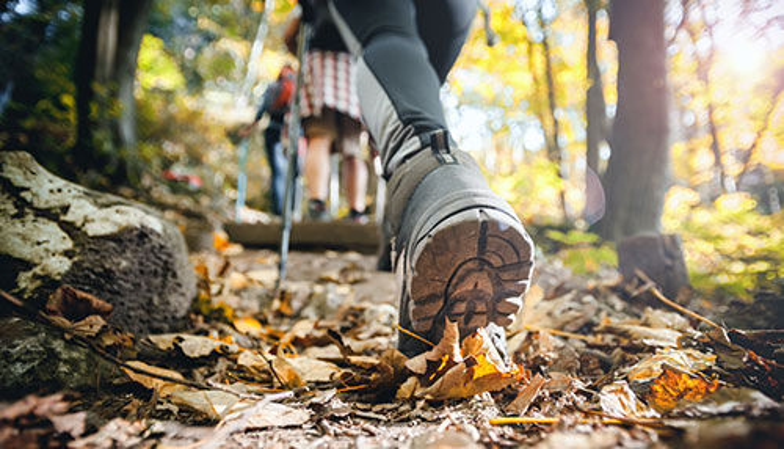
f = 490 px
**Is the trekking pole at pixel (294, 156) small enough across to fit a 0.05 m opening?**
yes

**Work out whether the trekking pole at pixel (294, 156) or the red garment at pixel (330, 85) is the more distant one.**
the red garment

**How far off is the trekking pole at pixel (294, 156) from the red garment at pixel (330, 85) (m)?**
about 0.662 m

